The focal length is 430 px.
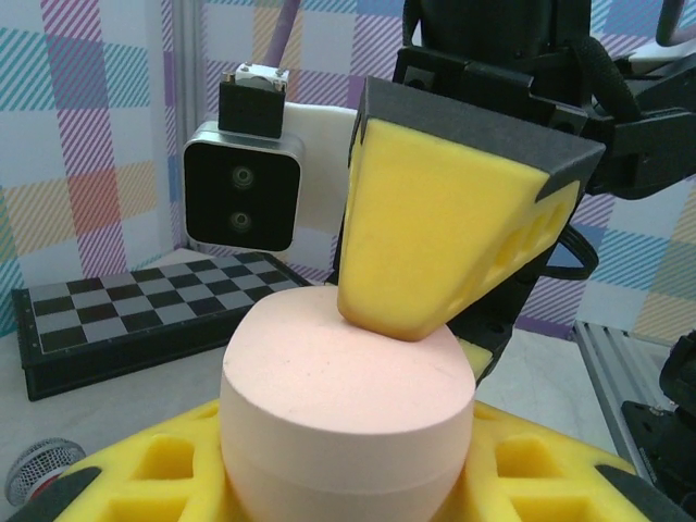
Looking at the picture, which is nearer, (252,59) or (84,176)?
(84,176)

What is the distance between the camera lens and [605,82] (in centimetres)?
19.3

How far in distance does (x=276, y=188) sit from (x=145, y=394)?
1.274 feet

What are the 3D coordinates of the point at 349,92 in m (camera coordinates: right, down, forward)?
(0.013, -0.280, 0.704)

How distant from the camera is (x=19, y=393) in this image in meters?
0.432

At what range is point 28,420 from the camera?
402 millimetres

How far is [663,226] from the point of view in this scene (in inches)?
24.95

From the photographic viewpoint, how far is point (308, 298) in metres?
0.081

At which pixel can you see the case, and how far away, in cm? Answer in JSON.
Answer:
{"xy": [348, 381], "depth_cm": 5.7}

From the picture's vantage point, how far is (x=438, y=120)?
0.273 feet

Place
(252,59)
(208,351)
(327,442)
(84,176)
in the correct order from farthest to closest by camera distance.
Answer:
(252,59) → (84,176) → (208,351) → (327,442)

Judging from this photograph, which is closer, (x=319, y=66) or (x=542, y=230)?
(x=542, y=230)

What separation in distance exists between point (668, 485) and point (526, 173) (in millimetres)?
489

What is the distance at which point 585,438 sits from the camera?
458 millimetres

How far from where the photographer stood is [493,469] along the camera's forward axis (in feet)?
0.201

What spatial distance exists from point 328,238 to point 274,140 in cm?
65.2

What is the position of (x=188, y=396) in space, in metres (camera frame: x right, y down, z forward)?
(-0.164, 0.143, 0.454)

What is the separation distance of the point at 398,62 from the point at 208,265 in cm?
57.5
